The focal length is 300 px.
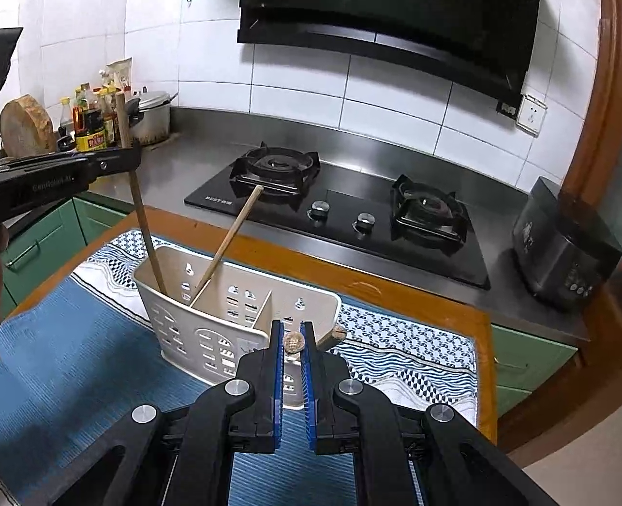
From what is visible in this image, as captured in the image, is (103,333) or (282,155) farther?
(282,155)

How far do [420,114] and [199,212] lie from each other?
719 mm

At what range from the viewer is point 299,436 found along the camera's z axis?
0.283 m

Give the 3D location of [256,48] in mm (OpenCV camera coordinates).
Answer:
(-169, -691, 823)

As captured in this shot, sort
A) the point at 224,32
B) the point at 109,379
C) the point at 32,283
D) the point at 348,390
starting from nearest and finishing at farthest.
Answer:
the point at 348,390 < the point at 109,379 < the point at 32,283 < the point at 224,32

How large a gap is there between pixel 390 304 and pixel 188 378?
0.330 m

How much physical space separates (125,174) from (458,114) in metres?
1.045

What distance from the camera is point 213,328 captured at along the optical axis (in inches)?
9.29

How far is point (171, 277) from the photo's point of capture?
0.299 m

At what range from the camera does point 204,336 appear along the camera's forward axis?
251 mm

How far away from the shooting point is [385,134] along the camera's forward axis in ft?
2.955

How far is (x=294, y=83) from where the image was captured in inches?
34.36

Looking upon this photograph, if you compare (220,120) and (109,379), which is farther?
(220,120)

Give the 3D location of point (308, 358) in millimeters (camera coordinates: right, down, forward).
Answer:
(0, 37, 100)

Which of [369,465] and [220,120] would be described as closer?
[369,465]

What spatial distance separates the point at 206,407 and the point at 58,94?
4.130 ft

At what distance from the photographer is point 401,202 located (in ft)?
2.422

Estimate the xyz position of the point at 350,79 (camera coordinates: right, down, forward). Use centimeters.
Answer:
(13.5, -54.7, 82.3)

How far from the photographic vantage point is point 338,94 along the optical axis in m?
0.864

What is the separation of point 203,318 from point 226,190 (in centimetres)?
55.9

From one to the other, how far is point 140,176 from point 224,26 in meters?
0.606

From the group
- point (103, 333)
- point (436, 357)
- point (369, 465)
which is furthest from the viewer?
point (436, 357)

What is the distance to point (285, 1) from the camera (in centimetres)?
63.8
